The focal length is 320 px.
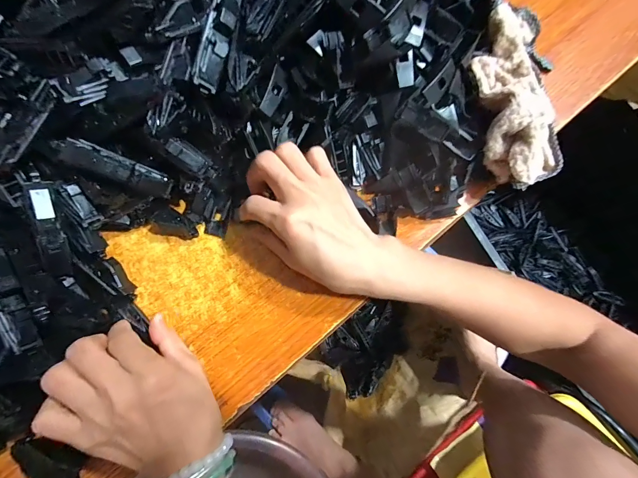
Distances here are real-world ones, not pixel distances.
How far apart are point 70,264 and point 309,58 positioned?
0.829 ft

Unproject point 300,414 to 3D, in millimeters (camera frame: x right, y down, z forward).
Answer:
(-30, 286, 521)

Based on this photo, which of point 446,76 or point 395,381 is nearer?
point 446,76

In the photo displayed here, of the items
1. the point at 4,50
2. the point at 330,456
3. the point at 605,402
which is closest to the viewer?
the point at 4,50

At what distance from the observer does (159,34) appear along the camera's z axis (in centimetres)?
21.0

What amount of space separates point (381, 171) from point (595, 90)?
0.240 metres

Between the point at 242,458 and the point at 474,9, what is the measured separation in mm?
709

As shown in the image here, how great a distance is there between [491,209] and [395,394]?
522 millimetres

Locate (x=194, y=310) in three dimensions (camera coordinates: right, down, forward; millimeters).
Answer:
(-107, 62, 273)

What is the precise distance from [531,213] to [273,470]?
82.0cm

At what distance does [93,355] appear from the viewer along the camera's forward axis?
0.651 ft

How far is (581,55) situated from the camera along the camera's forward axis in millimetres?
328

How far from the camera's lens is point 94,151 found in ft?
0.722

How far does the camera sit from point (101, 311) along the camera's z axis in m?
0.249

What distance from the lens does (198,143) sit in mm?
251

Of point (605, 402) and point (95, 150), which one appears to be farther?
point (605, 402)

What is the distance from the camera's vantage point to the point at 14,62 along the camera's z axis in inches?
7.38

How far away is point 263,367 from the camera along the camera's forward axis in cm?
26.6

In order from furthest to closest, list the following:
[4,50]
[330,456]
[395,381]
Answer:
[395,381], [330,456], [4,50]

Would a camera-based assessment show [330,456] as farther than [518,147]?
Yes

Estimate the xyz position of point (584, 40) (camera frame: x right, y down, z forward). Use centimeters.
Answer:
(26.6, -19.9, 32.9)

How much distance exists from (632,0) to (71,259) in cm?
58.6

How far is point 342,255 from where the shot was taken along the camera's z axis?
0.230 m
